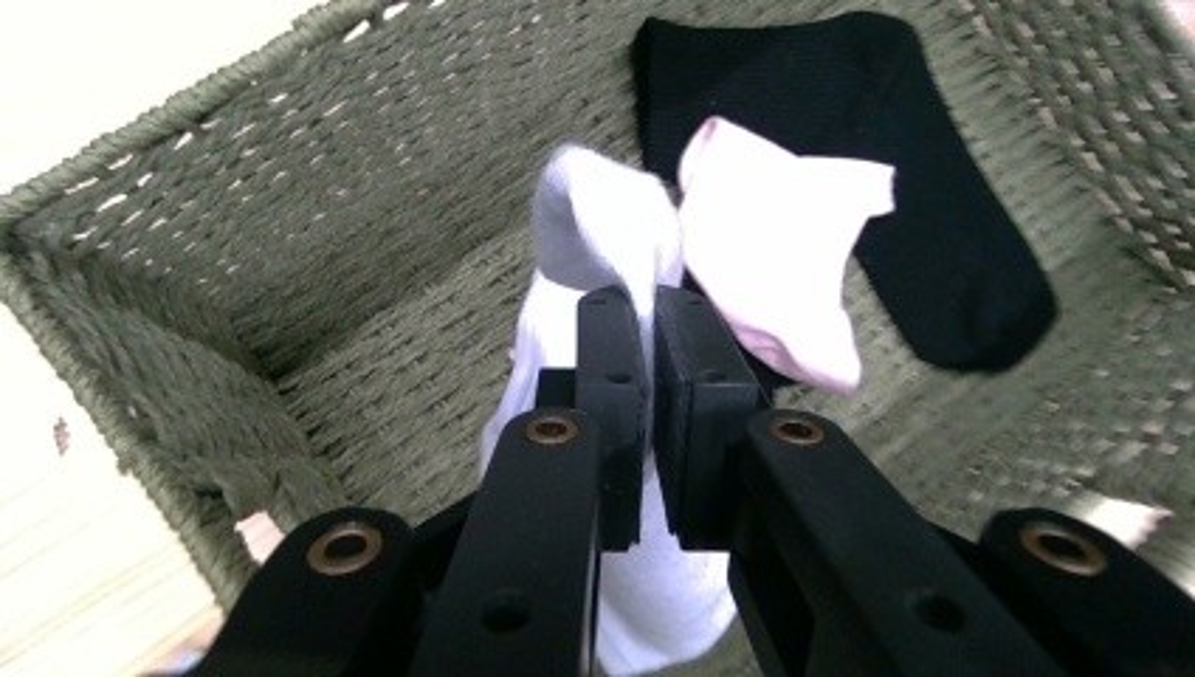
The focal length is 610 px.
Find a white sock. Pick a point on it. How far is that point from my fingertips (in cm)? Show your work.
Where the fingertips would meet: at (652, 349), depth ~ 11.2 cm
White sock: at (779, 207), depth ~ 26.6 cm
Ahead = object depth - fingertip depth = 26.6 - 11.2 = 15.4 cm
Right of the fingertips ~ 6.9 cm
Down from the fingertips ~ -5.9 cm
Total distance = sqrt(ahead**2 + right**2 + down**2) = sqrt(15.4**2 + 6.9**2 + (-5.9)**2) = 17.9 cm
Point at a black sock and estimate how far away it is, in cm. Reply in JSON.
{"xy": [824, 83], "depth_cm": 28.5}
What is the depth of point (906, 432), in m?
0.281
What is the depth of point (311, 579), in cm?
5.7
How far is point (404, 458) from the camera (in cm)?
25.7
